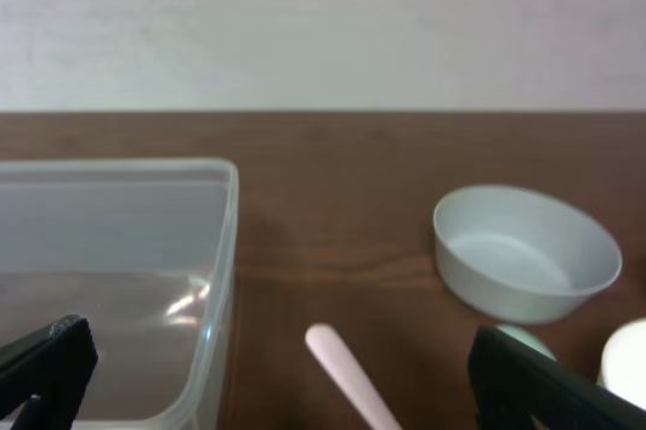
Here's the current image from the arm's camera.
Exercise: find the lateral displacement from the fingertips to the container at pixel (528, 258). A rough figure will do.
=> 21 centimetres to the right.
What forward advance puts the fingertips level with the container at pixel (528, 258)? A rough figure will do.
=> Approximately 21 centimetres.
